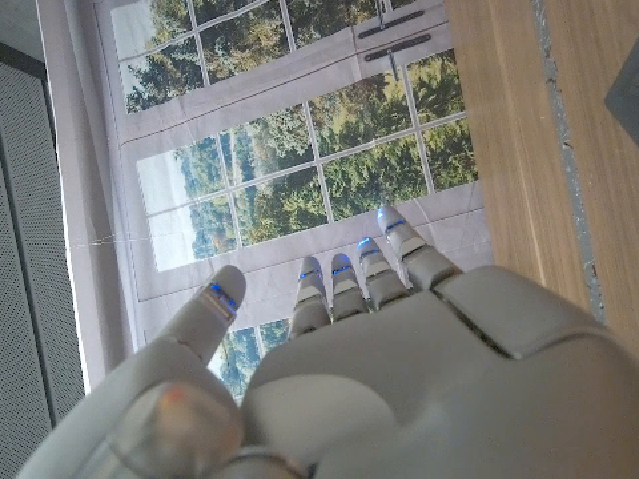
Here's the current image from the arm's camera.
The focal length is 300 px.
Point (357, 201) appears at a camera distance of 58.1 cm.
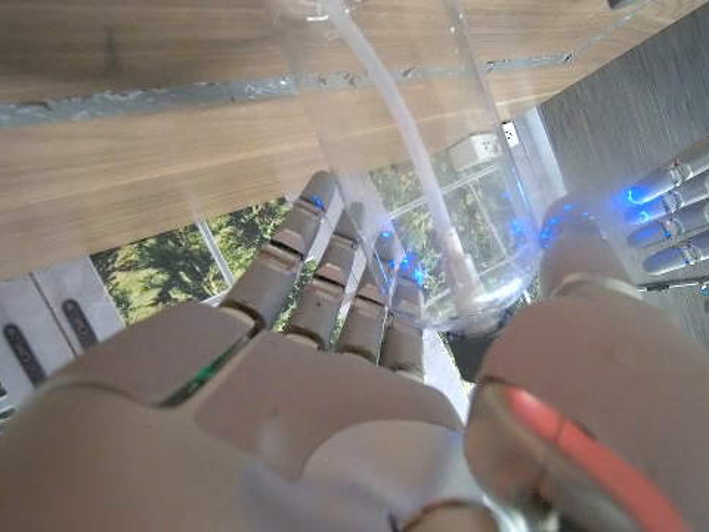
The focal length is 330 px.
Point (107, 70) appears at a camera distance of 14.8 cm.
